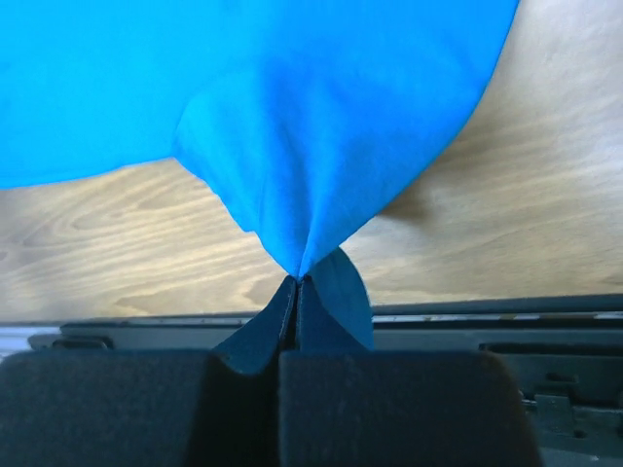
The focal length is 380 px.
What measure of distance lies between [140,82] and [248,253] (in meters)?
0.14

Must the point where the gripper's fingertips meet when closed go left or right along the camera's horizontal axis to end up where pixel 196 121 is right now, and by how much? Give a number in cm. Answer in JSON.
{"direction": "left", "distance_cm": 7.3}

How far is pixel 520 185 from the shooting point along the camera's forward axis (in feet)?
0.64

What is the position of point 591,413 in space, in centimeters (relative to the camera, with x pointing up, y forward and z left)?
(-10.1, 21.5, -15.8)

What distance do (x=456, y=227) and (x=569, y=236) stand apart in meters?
0.06

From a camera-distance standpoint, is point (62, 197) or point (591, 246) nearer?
point (591, 246)

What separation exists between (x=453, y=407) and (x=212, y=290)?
1.047 ft

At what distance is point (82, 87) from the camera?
11.54 inches

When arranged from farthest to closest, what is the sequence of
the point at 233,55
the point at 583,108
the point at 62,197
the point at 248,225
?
the point at 62,197
the point at 248,225
the point at 233,55
the point at 583,108

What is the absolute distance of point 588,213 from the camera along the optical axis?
186 millimetres

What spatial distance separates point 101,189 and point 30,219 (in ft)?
0.49

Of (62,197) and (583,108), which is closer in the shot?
(583,108)

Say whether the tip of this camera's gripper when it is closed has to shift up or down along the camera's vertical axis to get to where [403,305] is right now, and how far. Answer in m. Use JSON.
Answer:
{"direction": "down", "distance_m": 0.027}

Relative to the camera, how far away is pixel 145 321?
39.9cm

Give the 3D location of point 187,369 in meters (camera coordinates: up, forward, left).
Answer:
(-0.012, 0.034, 0.011)

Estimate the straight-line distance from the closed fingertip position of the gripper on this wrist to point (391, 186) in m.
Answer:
0.09

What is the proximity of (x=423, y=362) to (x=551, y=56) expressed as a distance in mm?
190

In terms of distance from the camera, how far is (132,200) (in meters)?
0.33

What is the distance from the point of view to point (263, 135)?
0.23 meters

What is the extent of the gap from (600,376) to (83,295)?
0.48 metres

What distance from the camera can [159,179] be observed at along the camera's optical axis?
12.16 inches

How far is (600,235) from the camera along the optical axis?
0.613 ft

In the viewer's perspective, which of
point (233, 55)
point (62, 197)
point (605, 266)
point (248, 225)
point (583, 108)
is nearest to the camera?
point (583, 108)

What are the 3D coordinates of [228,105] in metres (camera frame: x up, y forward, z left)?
(0.082, 0.240, 0.054)

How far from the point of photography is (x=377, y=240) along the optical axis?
0.797 feet

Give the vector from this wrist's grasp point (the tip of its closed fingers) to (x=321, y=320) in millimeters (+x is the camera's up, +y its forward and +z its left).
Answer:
(-3, -49, -8)
